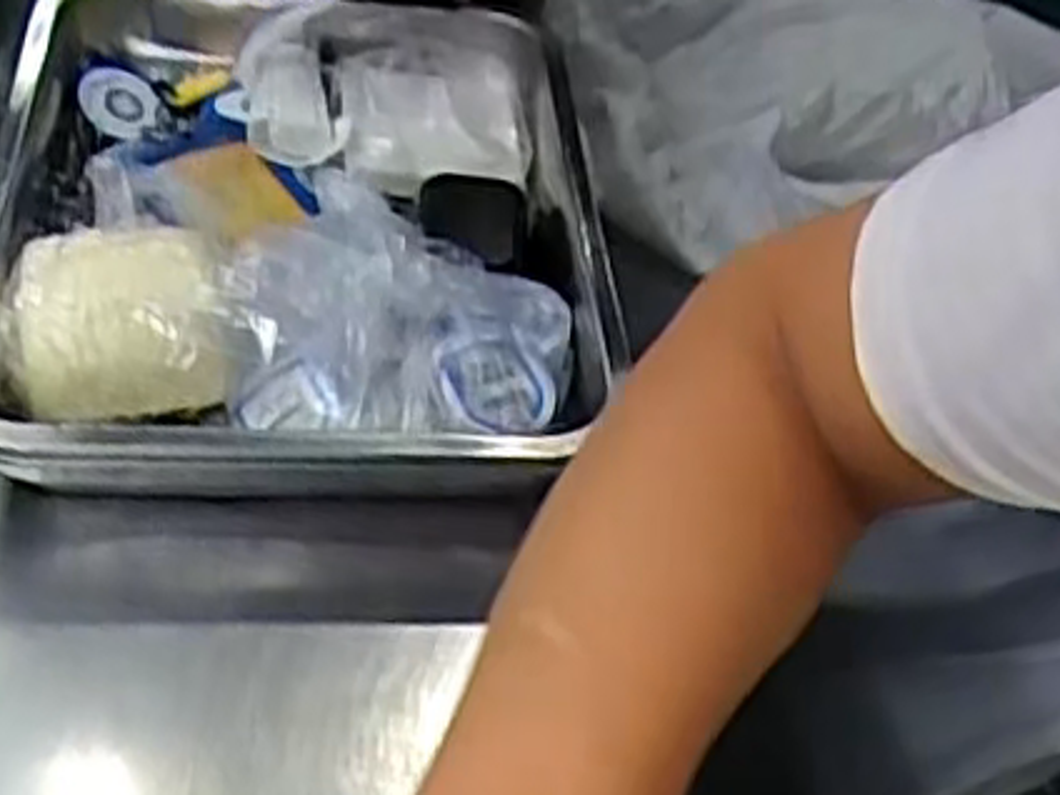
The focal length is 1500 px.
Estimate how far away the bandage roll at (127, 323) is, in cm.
57.4
